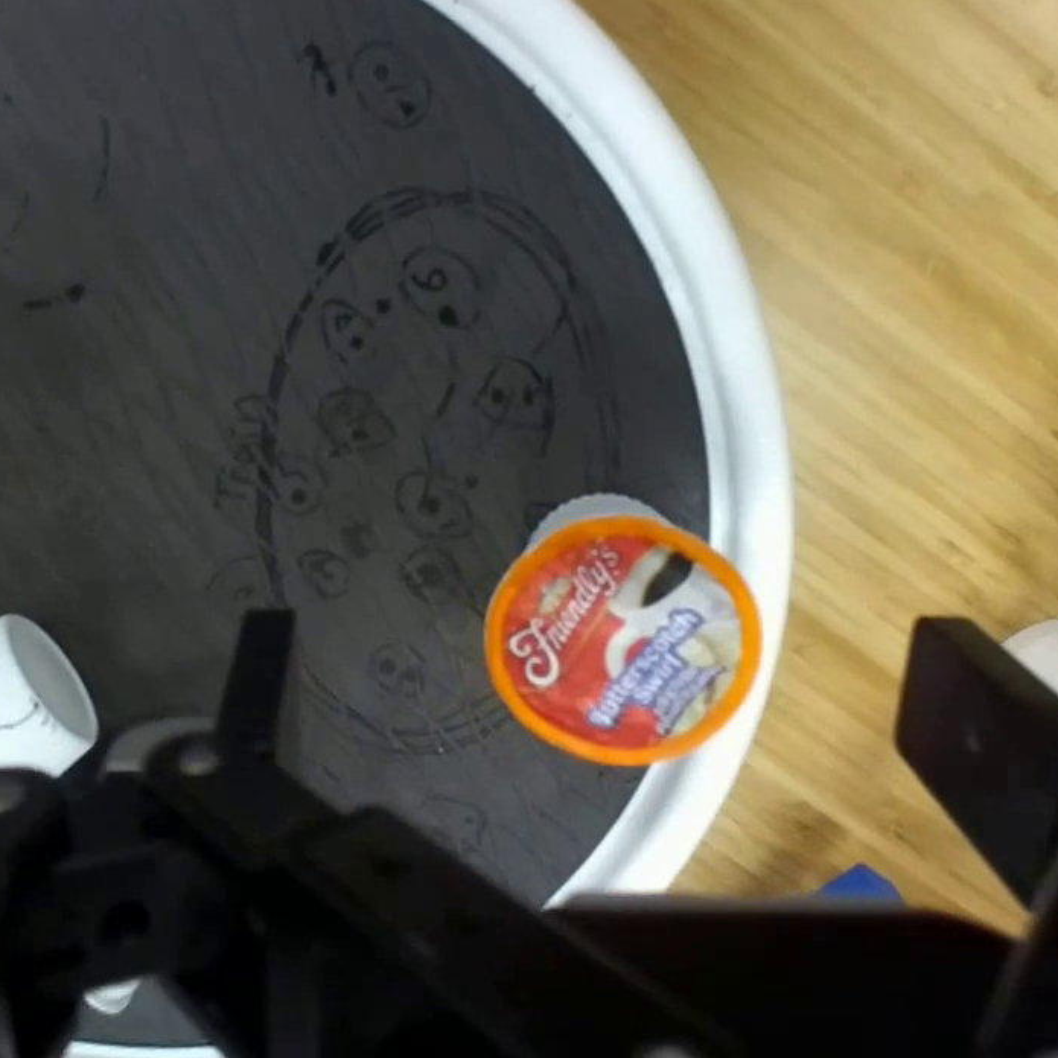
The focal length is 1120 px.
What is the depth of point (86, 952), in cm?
11.2
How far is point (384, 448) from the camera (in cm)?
24.6
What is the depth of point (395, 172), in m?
0.229
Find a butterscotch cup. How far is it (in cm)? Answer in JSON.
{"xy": [623, 641], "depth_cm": 20.6}
